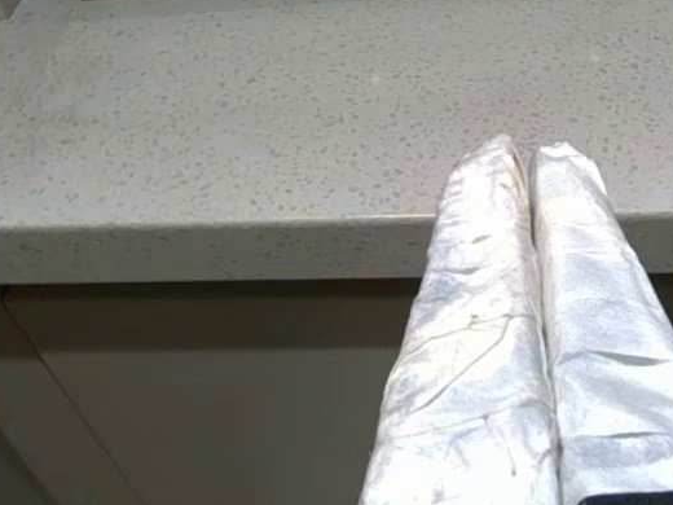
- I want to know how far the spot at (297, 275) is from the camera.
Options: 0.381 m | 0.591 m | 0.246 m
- 0.381 m
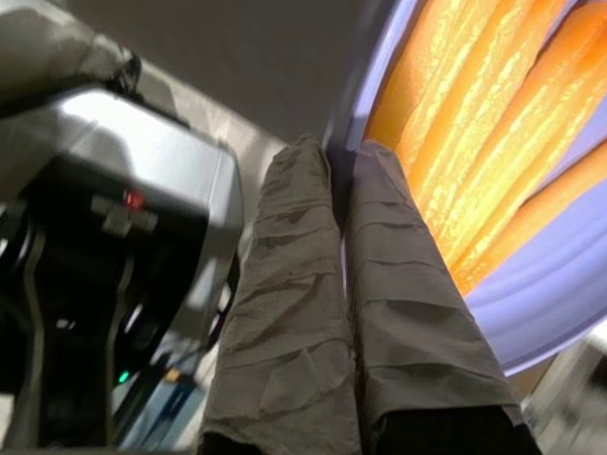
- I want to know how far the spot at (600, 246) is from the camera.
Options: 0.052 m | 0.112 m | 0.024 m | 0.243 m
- 0.243 m
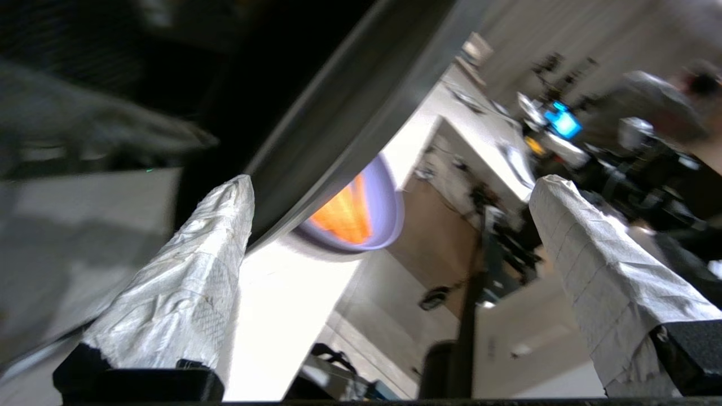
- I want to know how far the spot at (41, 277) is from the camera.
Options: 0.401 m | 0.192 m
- 0.192 m
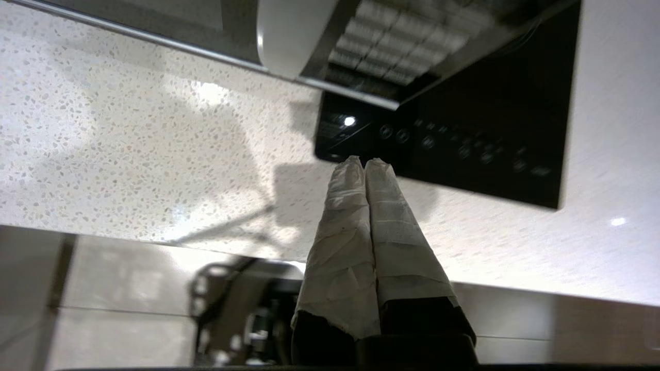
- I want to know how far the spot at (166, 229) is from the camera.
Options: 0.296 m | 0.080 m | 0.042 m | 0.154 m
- 0.296 m
